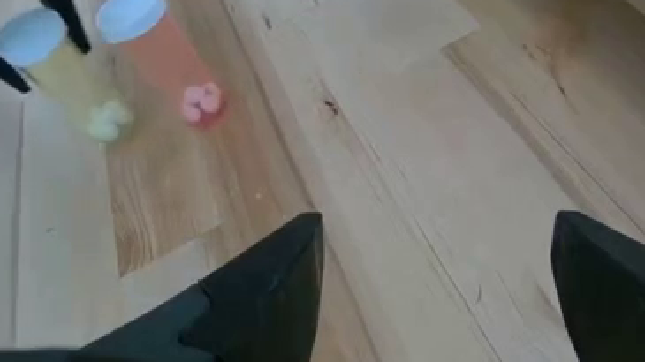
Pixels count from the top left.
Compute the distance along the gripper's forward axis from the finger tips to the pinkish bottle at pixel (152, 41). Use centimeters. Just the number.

12.9

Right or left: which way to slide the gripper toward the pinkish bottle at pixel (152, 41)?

left

